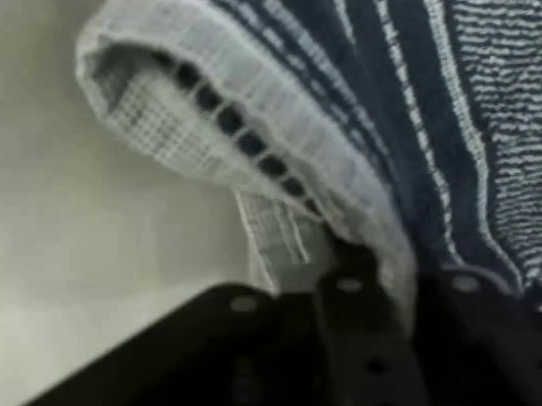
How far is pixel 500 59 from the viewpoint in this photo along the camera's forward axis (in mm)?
231

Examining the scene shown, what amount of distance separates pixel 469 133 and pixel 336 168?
0.335ft

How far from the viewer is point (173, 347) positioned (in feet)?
0.355

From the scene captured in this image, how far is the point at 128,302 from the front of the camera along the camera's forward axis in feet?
0.766

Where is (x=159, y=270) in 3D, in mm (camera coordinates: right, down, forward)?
(-35, 21, 234)

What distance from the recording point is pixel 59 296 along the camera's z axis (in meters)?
0.222

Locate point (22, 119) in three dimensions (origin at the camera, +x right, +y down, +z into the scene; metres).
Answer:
(-0.067, -0.023, 0.199)

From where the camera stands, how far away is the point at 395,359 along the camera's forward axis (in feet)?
0.332

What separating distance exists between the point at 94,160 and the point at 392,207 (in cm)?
9.6

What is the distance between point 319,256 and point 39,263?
0.097 meters

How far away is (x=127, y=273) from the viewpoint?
229 mm

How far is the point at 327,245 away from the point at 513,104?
4.54 inches

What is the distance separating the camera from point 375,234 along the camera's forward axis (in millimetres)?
152

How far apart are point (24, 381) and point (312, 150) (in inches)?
5.12

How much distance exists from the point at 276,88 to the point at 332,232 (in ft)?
0.106

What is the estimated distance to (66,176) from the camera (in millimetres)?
209

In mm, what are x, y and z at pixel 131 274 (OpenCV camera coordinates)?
(-43, 22, 230)

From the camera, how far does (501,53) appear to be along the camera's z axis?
23.1 cm
